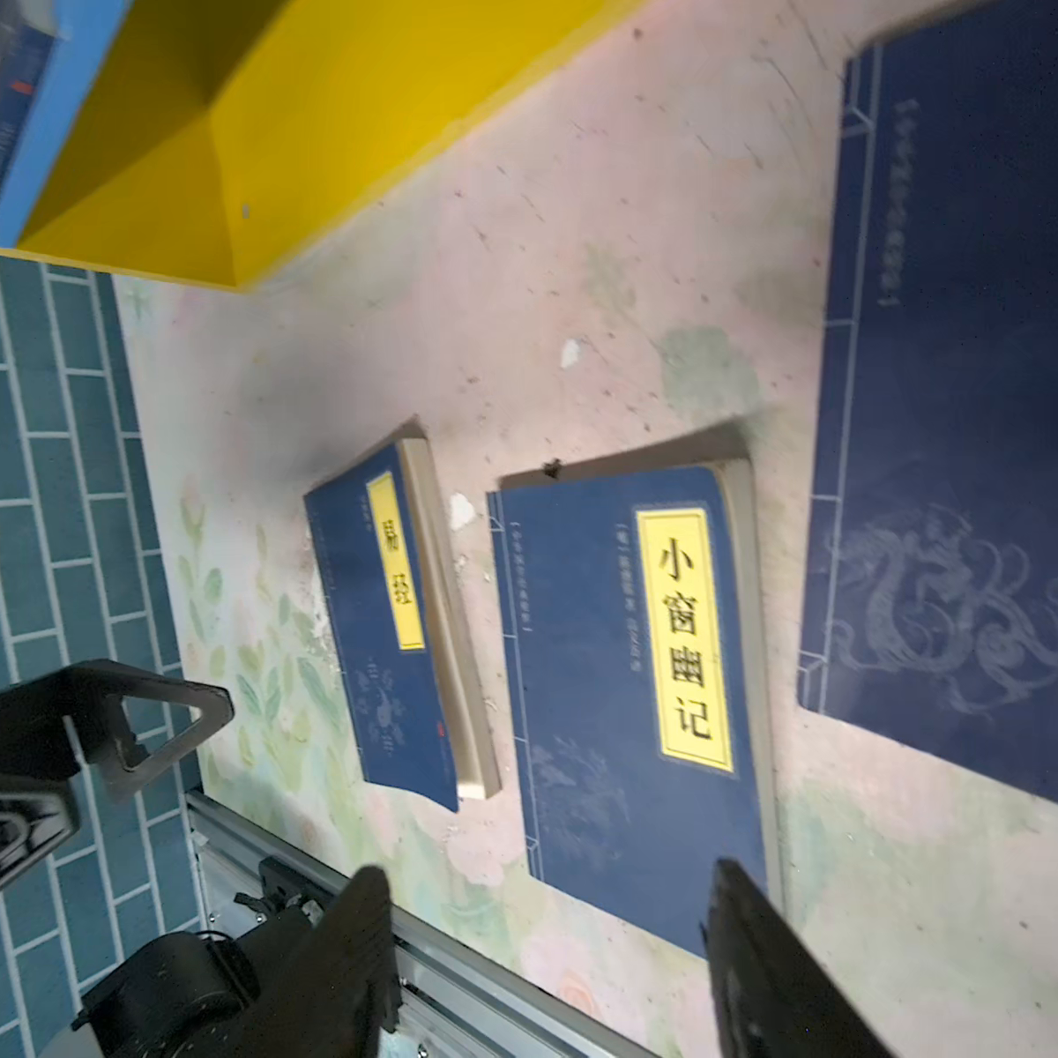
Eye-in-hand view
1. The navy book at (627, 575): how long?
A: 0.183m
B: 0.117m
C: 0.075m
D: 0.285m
A
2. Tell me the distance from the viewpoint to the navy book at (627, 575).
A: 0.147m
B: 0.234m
B
